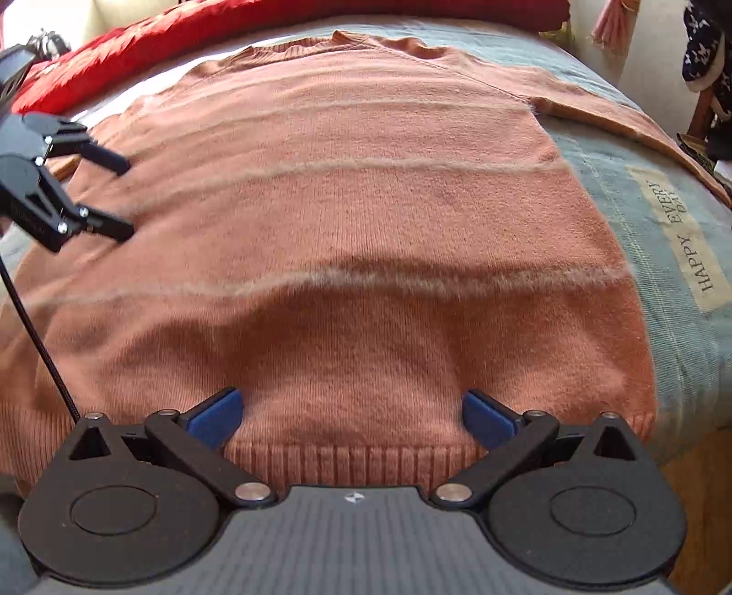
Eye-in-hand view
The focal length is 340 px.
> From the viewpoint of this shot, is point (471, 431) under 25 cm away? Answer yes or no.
Yes
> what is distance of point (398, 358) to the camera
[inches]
The depth is 5.8 in.
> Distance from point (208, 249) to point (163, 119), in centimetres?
~24.0 cm
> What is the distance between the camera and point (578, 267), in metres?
Point (578, 267) sits about 0.159 m away.
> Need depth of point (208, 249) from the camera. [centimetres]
It's 18.1 cm away.
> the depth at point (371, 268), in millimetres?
That's 164 mm.
